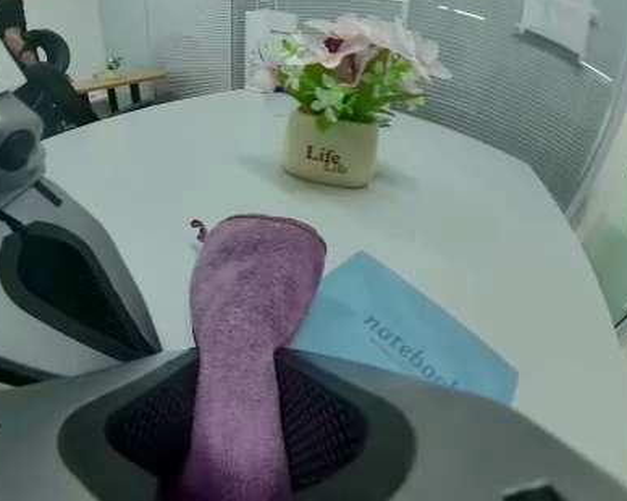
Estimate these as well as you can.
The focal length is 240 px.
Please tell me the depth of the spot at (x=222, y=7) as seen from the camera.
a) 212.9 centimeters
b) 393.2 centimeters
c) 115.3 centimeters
c)
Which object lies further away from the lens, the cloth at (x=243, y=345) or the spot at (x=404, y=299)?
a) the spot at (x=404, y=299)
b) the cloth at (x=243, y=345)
a)
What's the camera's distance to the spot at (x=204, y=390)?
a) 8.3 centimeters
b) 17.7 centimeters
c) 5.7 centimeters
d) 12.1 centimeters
a)
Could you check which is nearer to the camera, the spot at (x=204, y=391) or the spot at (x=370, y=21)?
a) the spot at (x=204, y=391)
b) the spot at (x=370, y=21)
a)
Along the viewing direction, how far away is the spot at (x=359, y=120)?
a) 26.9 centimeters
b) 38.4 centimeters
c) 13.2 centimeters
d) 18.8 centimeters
a)
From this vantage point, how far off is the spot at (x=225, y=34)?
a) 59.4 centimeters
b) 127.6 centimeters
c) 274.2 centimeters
b)
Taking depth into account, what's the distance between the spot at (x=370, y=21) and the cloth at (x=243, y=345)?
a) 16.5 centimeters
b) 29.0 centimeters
b)
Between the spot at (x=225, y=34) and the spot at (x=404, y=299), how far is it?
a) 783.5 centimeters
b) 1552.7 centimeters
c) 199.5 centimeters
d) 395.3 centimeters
c)
